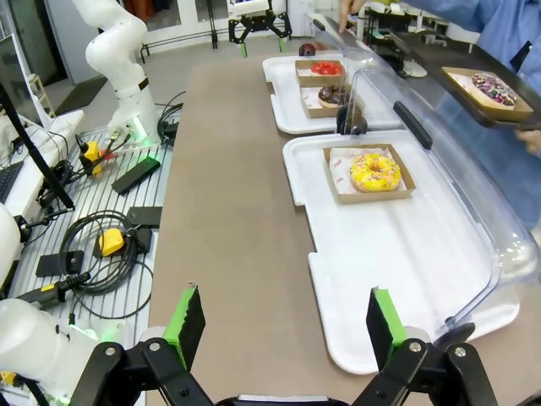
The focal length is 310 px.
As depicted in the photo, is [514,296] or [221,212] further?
[221,212]

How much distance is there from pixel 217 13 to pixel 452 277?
4428mm

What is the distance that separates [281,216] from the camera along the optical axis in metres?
0.52

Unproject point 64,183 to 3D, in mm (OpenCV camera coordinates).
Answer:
(-642, -81, 801)

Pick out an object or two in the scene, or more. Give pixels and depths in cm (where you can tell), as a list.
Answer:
- flat black box (136,175): 82.6 cm
- slatted grey metal shelf (156,197)

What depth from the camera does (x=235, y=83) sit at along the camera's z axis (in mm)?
882

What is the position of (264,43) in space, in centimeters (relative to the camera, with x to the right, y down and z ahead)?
(-9.5, -218.9, 363.2)

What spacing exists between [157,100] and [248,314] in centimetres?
284.5

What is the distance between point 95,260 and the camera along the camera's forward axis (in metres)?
0.64

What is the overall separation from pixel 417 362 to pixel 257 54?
3779mm

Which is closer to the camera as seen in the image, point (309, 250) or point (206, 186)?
point (309, 250)

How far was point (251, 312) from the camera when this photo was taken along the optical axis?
403 millimetres

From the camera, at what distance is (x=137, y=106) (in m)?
0.88

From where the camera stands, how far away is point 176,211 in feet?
1.78

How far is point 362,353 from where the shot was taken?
1.139ft

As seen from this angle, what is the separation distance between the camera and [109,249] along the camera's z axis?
632mm

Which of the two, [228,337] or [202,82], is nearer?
[228,337]

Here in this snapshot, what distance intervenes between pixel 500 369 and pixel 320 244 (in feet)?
1.12
